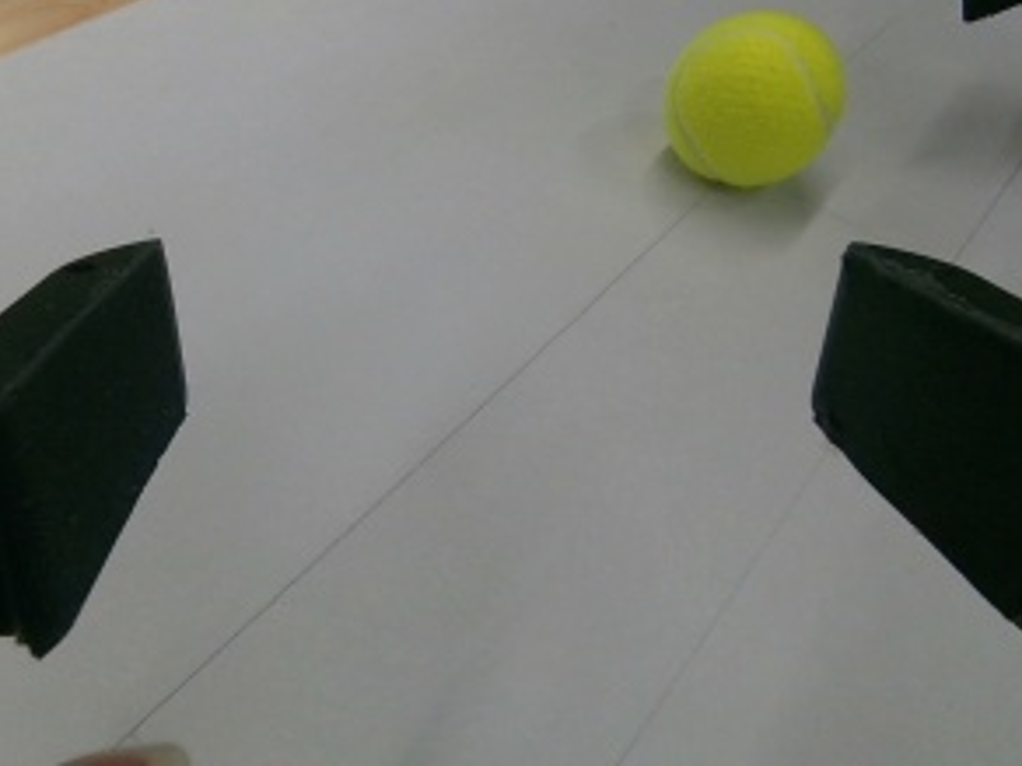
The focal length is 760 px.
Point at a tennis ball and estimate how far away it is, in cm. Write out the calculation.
Pixel: (757, 89)
Opposite edges: (666, 99), (845, 99)
Apparent size = 845 - 666 = 179 px
True size: about 6.5 cm
Depth = focal length * true size / apparent size = 760 * 6.5 / 179 = 27.6 cm
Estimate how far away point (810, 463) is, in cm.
23.8
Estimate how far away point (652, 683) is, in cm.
19.2
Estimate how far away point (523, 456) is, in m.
0.23
